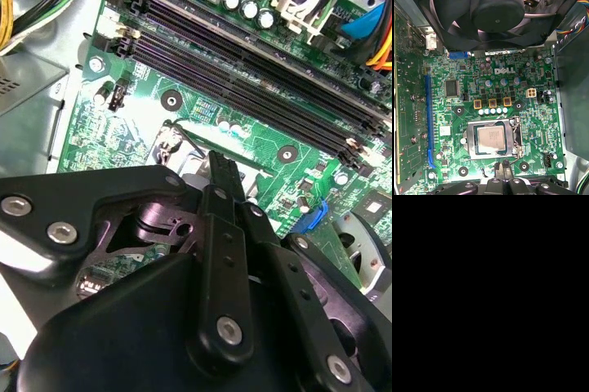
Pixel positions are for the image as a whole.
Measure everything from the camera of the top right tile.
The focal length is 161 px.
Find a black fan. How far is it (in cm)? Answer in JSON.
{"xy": [488, 16], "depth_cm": 10.7}
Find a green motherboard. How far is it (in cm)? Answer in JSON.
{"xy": [528, 117], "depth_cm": 20.2}
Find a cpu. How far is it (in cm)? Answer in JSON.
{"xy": [489, 139], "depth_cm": 19.4}
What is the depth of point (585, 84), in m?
0.16
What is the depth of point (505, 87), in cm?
20.5
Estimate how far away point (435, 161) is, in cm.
19.7
